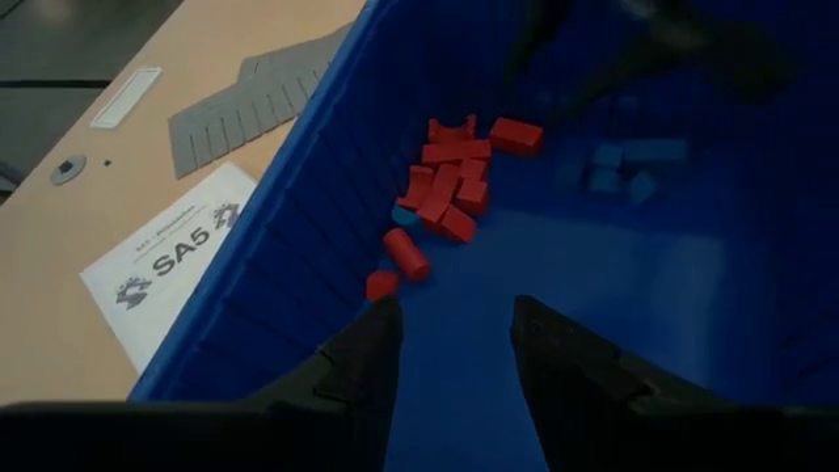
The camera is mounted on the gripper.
> How far is it from the fingertips to the blue block near <643, 188>?
42.9 centimetres.
> How far is it from the fingertips to the red block near <514, 135>?
44.5 centimetres.
